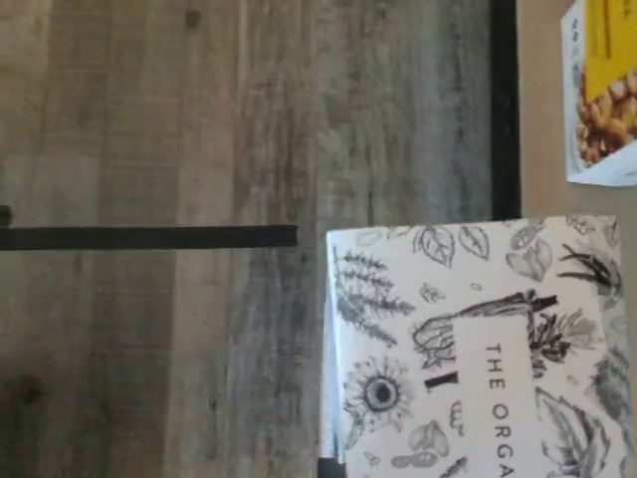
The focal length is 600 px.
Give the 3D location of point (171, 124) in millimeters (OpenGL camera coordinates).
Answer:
(-135, 109, -525)

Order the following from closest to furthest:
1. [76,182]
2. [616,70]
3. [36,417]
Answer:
[616,70]
[36,417]
[76,182]

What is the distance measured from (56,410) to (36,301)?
90 mm

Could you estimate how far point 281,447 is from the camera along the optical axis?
485 millimetres

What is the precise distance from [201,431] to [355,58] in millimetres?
346

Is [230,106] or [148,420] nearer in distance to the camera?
[148,420]

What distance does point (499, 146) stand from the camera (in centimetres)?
52.2

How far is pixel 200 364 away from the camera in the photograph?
0.49 meters

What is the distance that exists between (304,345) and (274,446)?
0.08 meters

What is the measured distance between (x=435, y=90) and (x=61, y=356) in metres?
0.39

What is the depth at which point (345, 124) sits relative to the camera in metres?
0.53

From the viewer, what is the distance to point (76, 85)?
1.733 feet

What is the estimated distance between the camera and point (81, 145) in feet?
1.71

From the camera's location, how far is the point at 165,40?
537 millimetres

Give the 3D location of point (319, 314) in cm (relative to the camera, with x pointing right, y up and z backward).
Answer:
(-0.6, -5.4, -50.3)

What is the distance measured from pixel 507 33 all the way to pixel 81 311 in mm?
423

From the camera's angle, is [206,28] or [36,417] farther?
[206,28]

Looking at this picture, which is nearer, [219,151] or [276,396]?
[276,396]

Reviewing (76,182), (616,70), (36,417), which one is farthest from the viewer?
(76,182)

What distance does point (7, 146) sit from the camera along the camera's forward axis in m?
0.52

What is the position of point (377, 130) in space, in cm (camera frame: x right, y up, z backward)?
(4.5, 10.5, -53.0)

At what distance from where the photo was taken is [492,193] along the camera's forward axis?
0.52m

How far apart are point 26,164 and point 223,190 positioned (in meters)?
0.17
